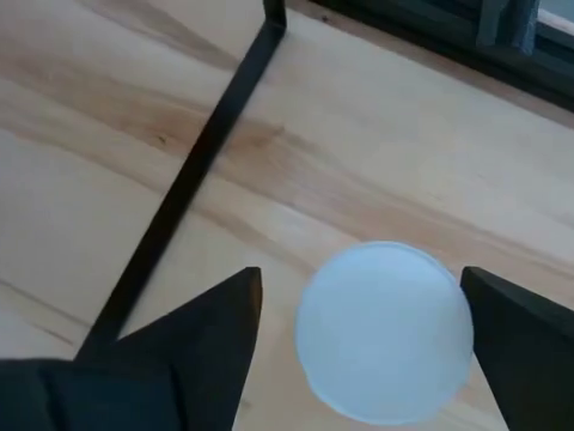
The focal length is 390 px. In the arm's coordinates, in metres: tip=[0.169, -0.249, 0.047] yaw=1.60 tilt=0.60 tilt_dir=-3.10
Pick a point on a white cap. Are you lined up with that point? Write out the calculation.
White cap: pixel (384, 325)
Going straight down, the gripper lands at: (364, 284)
Error right in the picture ≈ 0.005 m
Error up in the picture ≈ -0.011 m
Picture right, in the arm's axes = (cos(yaw), sin(yaw)) = (cos(1.60), sin(1.60)) = (-0.029, 1.000)
Picture up, in the arm's axes = (-sin(yaw), cos(yaw)) = (-1.000, -0.029)
Move = error right × picture right + error up × picture up = 0.005 × (-0.029, 1.000) + (-0.011) × (-1.000, -0.029) = (0.011, 0.005) m
Target = tip + move = (0.169, -0.249) + (0.011, 0.005) = (0.180, -0.244) m
Distance to move = √(0.011² + 0.005²) = 0.012 m
Lined up (within 0.02 m)? 0.012 < 0.02, so yes
